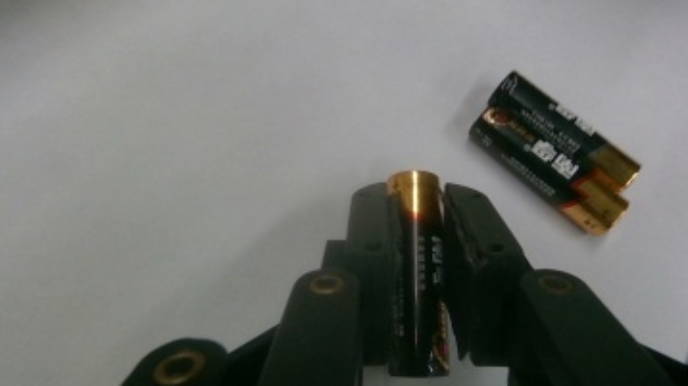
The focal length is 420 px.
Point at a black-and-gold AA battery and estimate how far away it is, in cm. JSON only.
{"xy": [417, 354], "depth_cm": 8.4}
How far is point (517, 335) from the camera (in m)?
0.07
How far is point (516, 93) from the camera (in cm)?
13.2
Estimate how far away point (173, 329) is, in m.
0.10
